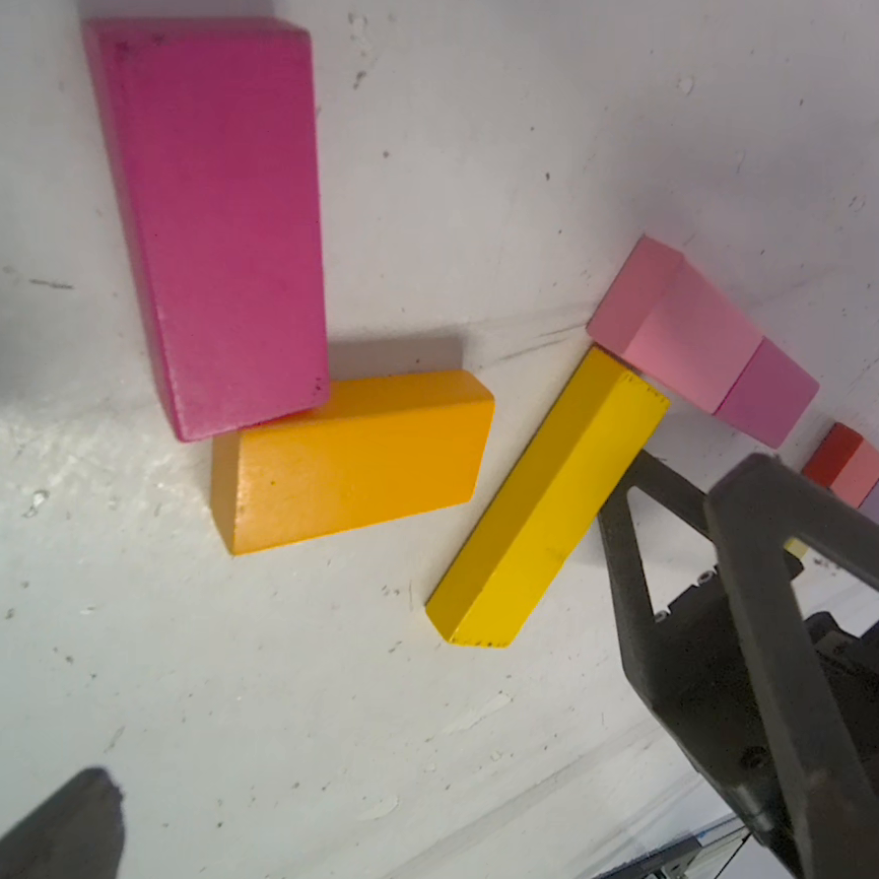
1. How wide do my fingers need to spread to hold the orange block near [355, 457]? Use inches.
About 1.3 inches across.
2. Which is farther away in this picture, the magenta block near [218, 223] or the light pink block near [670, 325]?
It's the light pink block.
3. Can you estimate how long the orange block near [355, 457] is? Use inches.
Around 2.5 inches, longest side.
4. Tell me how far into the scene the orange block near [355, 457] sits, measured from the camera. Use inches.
I'd say 5.6 inches.
